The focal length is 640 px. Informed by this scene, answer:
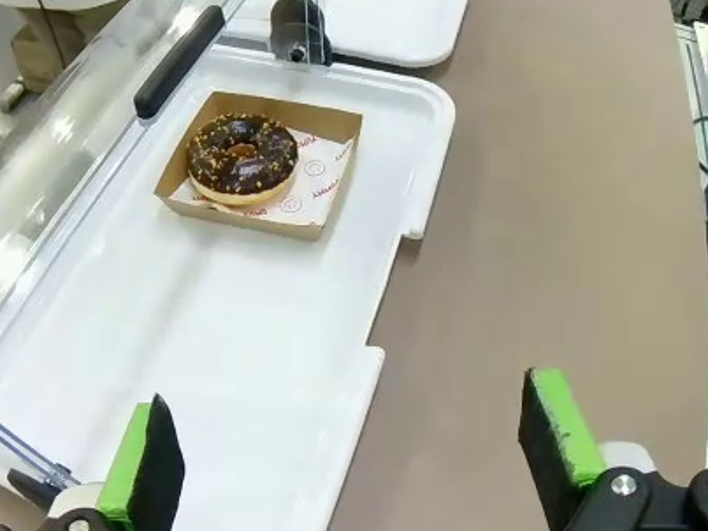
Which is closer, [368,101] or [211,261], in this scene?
[211,261]

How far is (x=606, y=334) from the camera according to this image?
45.7 centimetres

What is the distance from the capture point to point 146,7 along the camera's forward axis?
0.372m

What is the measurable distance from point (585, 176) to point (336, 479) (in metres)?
0.349

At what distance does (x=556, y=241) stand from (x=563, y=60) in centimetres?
24.9

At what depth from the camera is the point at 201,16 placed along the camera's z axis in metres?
0.337

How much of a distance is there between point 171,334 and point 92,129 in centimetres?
18.4

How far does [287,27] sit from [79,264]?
0.276 m

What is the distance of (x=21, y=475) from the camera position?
0.330 m

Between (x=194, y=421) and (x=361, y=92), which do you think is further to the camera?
(x=361, y=92)

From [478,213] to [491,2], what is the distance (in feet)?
1.078

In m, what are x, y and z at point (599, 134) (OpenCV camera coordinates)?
(0.240, -0.122, 0.578)

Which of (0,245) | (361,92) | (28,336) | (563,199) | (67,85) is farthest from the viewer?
(361,92)

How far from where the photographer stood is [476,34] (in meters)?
0.662

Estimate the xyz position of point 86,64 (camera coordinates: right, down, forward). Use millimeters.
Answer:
(-157, -118, 341)

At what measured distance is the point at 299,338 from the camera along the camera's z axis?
44.6 centimetres

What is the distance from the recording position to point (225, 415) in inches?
16.15

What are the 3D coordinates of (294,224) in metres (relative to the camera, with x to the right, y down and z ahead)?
(-0.044, -0.030, 0.468)

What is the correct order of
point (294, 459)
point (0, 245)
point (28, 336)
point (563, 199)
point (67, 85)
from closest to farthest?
point (0, 245) < point (67, 85) < point (294, 459) < point (28, 336) < point (563, 199)

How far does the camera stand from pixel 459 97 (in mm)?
599

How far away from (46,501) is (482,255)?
0.356m

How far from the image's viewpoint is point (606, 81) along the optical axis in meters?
0.625

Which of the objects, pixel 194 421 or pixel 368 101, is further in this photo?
pixel 368 101
